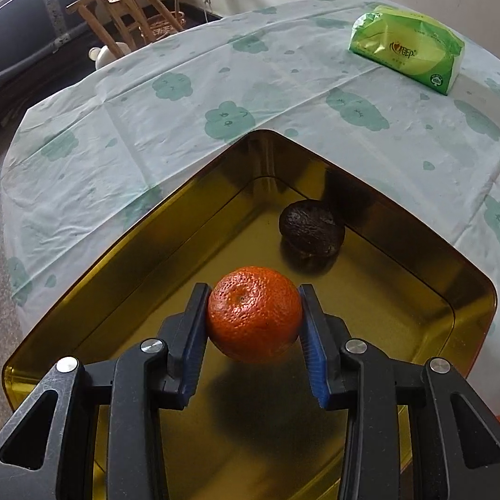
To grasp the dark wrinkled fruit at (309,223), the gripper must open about 40 mm.
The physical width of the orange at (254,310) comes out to 35 mm.
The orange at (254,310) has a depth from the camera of 96 mm.
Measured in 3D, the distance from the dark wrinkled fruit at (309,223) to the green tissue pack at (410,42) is 265 mm.
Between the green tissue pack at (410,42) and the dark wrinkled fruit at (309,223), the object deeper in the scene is the green tissue pack.
